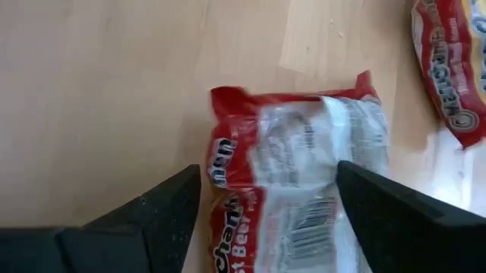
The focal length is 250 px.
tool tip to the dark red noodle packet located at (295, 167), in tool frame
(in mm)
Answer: right by 12 millimetres; up by 9 millimetres; back by 5 millimetres
